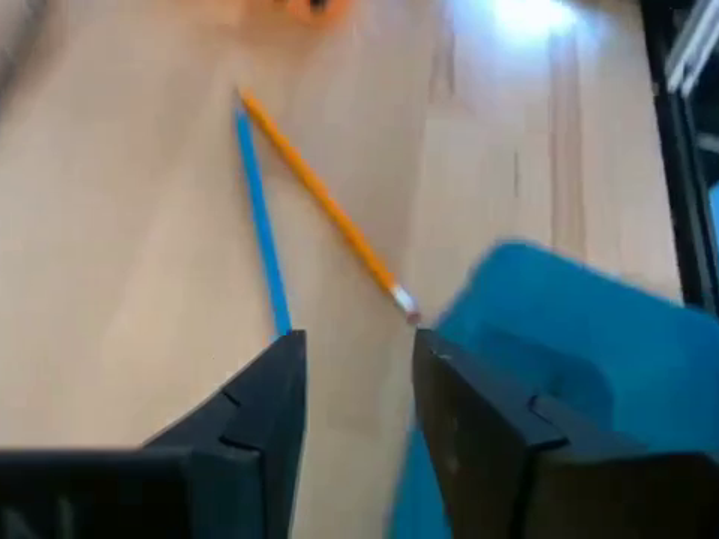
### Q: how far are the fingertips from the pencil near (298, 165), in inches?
7.4 inches from the fingertips.

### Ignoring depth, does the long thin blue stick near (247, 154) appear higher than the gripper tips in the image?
Yes.

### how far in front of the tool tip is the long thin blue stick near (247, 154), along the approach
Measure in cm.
Roughly 18.5 centimeters.

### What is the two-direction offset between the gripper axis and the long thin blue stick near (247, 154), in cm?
You'd move 4.9 centimeters left and 2.5 centimeters up.

